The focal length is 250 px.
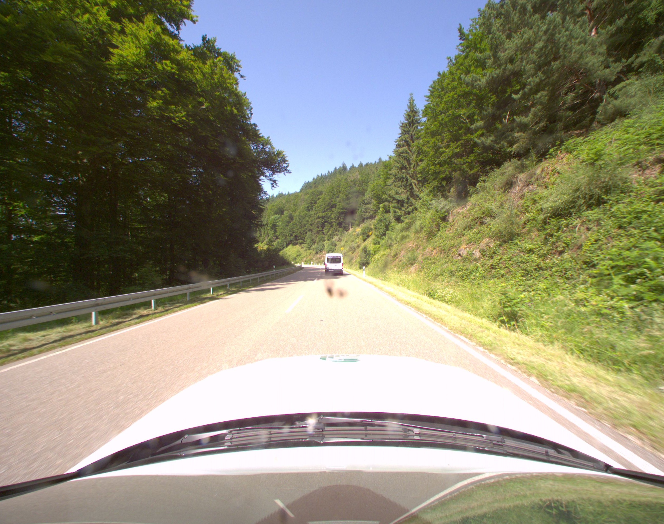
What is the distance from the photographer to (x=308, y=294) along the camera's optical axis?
1188 centimetres

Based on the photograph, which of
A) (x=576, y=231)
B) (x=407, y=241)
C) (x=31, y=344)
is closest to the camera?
(x=31, y=344)

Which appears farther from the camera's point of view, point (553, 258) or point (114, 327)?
point (553, 258)

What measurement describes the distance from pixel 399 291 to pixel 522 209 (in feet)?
26.7

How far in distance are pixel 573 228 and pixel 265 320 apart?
1096 centimetres

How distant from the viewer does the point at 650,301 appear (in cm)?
490

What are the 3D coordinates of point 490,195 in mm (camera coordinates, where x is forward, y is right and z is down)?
(16309, 10103, -4221)

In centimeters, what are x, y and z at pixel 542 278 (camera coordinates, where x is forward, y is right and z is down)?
(866, 719, 62)

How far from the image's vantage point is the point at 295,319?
21.9ft

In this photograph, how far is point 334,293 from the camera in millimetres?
12348

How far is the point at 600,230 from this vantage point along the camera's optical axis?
7.73 m

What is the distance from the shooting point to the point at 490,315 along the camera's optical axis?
7.34 meters

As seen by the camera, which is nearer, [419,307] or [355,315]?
[355,315]

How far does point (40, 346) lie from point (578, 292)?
38.1ft

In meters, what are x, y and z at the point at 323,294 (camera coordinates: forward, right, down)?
(11.99, -0.62, 1.60)

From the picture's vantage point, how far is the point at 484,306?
7.76m

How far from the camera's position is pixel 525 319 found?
6.11m

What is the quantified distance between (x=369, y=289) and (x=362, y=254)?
85.5ft

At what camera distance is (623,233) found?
7290 mm

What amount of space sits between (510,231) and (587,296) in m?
7.52

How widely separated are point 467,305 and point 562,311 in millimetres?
3238

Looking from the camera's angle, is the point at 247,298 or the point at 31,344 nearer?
the point at 31,344

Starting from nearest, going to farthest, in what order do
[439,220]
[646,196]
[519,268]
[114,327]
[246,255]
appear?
[114,327], [646,196], [519,268], [439,220], [246,255]
